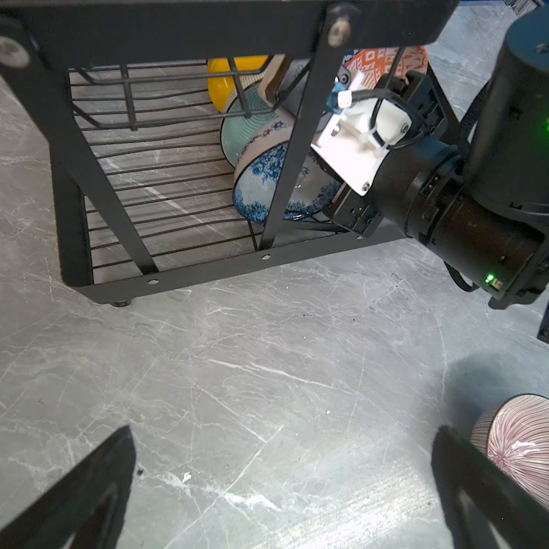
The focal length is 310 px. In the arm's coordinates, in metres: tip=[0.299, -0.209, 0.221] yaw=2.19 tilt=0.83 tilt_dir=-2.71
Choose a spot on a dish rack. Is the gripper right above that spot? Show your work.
Dish rack: pixel (200, 276)
Going straight down, the gripper lands at: (238, 407)
Gap right in the image ≈ -0.041 m
Gap up in the image ≈ 0.103 m
Image right, in the arm's axes = (cos(yaw), sin(yaw)) = (cos(2.19), sin(2.19)) = (-0.580, 0.814)
Image up, in the arm's axes = (-sin(yaw), cos(yaw)) = (-0.814, -0.580)
Move = gap right × image right + gap up × image up = -0.041 × (-0.580, 0.814) + 0.103 × (-0.814, -0.580) = (-0.060, -0.093) m
Goal = tip + move = (0.299, -0.209) + (-0.060, -0.093) = (0.239, -0.302) m
Distance to move = √((-0.060)² + (-0.093)²) = 0.111 m
Lined up (within 0.02 m)? 0.111 ≥ 0.02, so no
